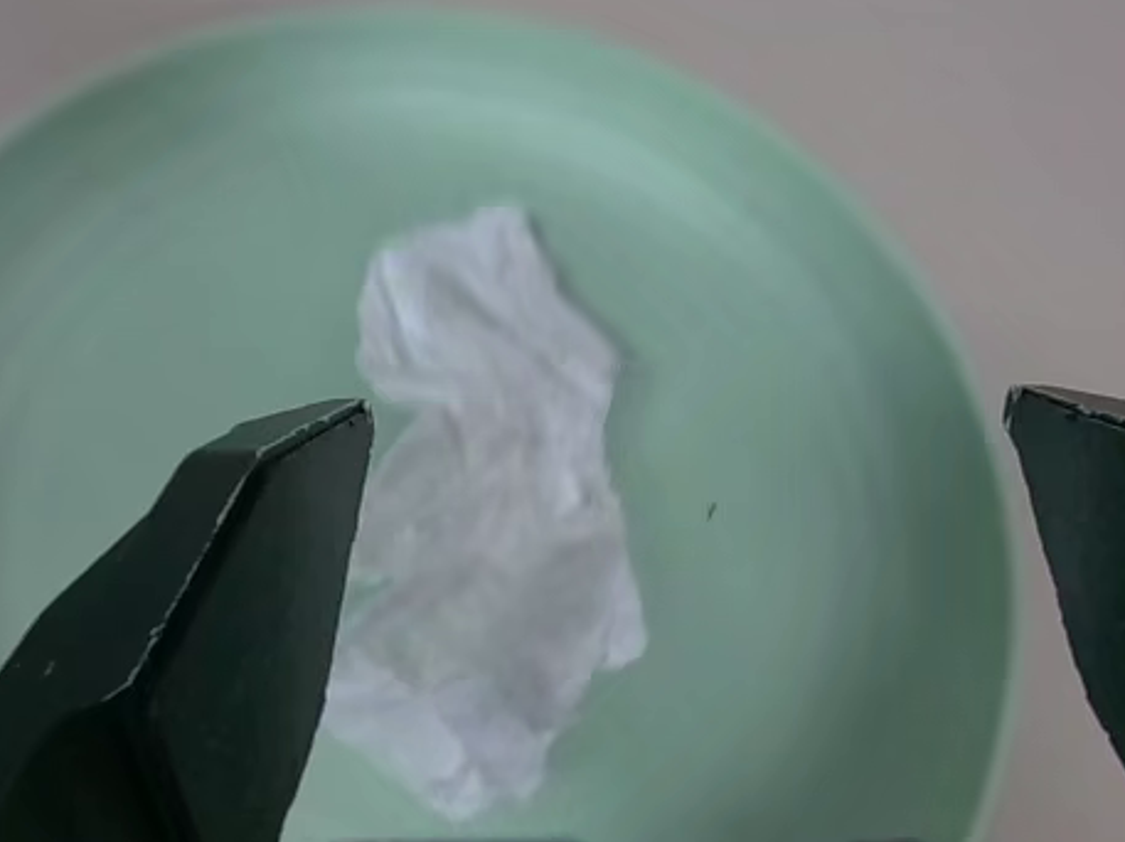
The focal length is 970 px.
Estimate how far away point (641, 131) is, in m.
0.21
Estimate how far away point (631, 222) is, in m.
0.21
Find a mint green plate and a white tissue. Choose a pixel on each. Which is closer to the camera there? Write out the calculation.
Mint green plate: at (134, 281), depth ≈ 18.1 cm
White tissue: at (488, 557), depth ≈ 16.0 cm
Comparison: 16.0 < 18.1
Closer to the camera: white tissue
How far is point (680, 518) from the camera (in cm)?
18.1
